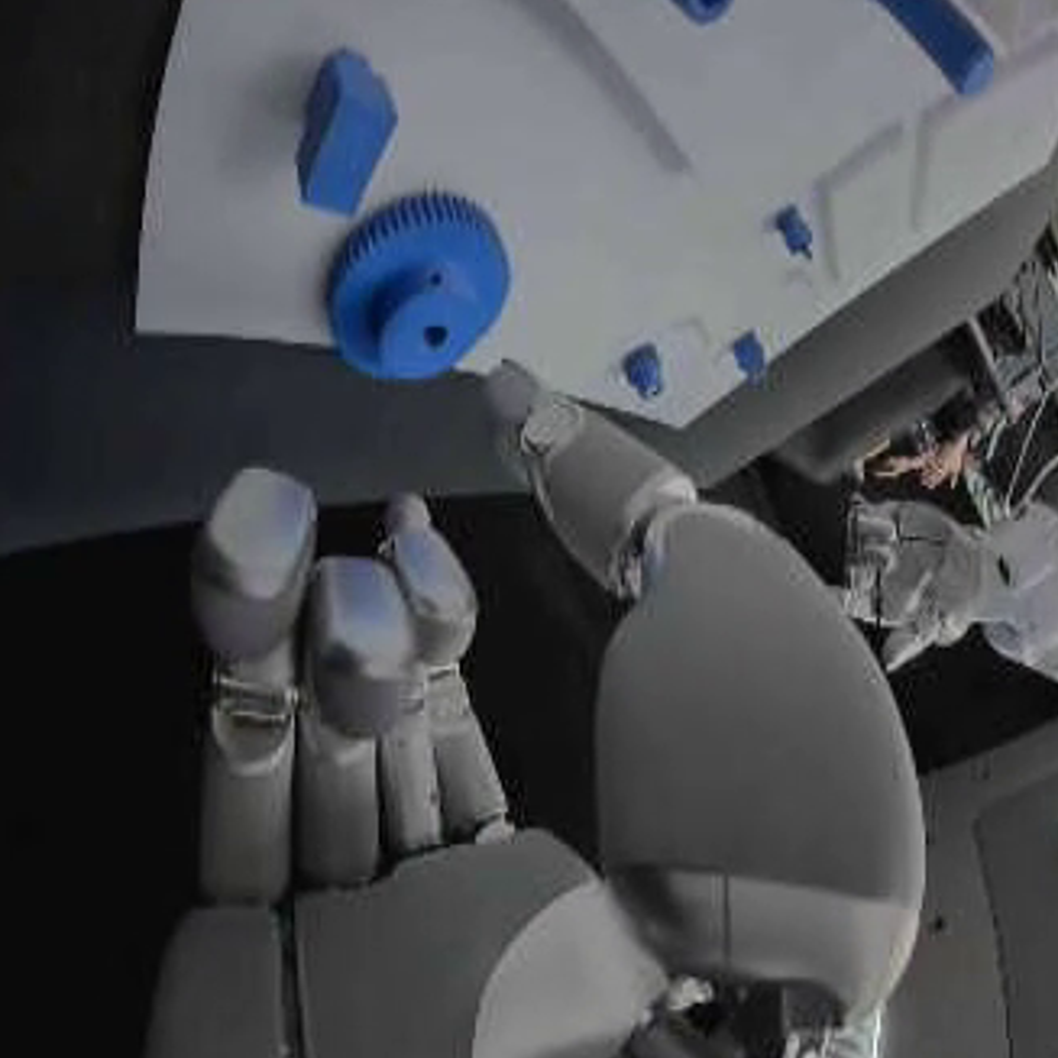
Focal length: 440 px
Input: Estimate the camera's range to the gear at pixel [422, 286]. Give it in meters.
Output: 0.118 m.
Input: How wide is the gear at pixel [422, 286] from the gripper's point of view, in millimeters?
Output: 61 mm.
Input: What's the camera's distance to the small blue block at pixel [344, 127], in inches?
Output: 2.4 in.
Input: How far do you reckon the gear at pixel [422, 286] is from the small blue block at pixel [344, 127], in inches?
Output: 2.3 in.
